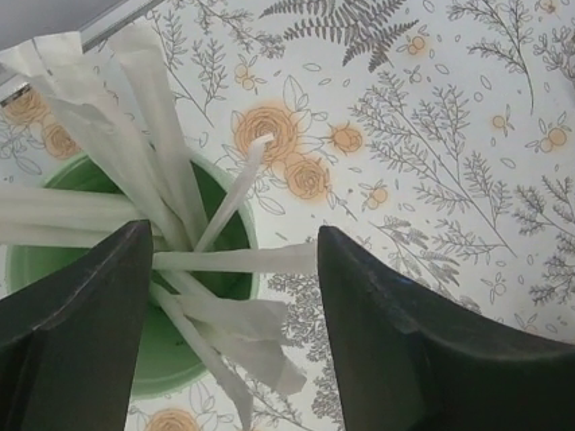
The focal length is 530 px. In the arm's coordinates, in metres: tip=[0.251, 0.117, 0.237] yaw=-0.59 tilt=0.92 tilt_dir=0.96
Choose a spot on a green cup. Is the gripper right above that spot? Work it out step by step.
Green cup: pixel (163, 357)
Spot straight below the gripper: (229, 224)
Error right in the picture ≈ -0.031 m
Error up in the picture ≈ -0.064 m
Picture right, in the arm's axes = (cos(yaw), sin(yaw)) = (cos(-0.59), sin(-0.59)) = (0.831, -0.556)
Picture up, in the arm's axes = (-sin(yaw), cos(yaw)) = (0.556, 0.831)
Move = error right × picture right + error up × picture up = -0.031 × (0.831, -0.556) + (-0.064) × (0.556, 0.831) = (-0.061, -0.036) m
New position = tip + move = (0.251, 0.117) + (-0.061, -0.036) = (0.190, 0.081) m
Length of the move = √((-0.061)² + (-0.036)²) = 0.071 m
Lined up (within 0.02 m)? 0.071 ≥ 0.02, so no
